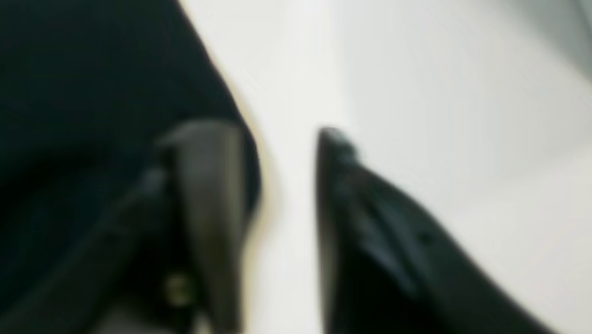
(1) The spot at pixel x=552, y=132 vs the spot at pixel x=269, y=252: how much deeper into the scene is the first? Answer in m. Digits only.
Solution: 0.053
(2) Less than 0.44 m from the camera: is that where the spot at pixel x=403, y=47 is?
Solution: yes
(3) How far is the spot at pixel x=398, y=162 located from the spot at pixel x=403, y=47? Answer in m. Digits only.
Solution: 0.083
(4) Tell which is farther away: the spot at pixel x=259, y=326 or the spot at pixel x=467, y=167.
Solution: spot at pixel x=467, y=167
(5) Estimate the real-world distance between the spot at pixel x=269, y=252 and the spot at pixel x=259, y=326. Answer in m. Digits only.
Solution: 0.037
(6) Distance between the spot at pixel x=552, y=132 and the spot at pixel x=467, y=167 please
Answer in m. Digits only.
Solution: 0.062
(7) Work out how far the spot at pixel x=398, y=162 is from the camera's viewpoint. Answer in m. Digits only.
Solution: 0.293
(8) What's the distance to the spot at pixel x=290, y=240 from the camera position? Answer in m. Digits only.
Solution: 0.266
